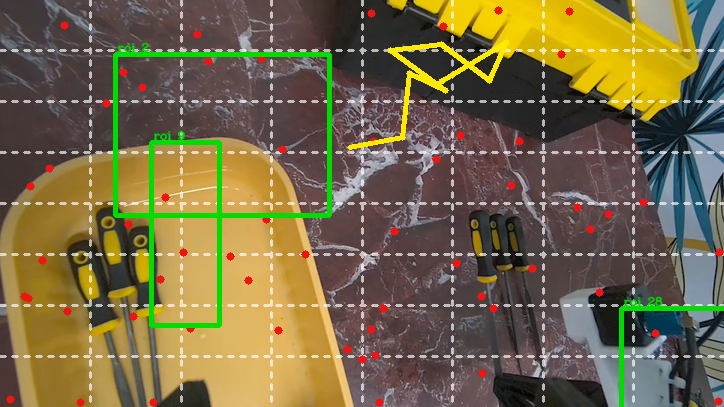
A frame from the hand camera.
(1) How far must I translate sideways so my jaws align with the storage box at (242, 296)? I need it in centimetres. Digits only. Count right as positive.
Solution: -10.7
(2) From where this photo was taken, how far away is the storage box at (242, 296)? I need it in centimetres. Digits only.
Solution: 28.5
